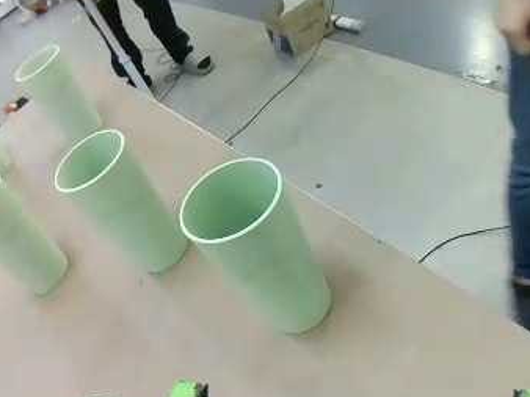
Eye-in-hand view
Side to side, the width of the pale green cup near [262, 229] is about 74 mm.
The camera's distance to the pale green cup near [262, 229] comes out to 419 mm.
